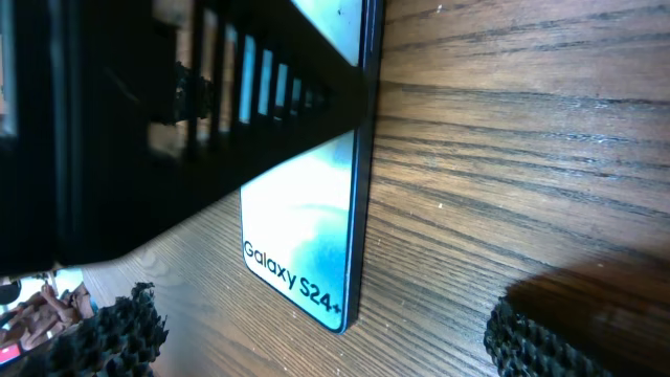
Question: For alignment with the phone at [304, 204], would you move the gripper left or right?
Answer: Going by the photo, left.

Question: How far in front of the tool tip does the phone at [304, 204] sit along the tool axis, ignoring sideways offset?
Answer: I'd say 5.6 cm.

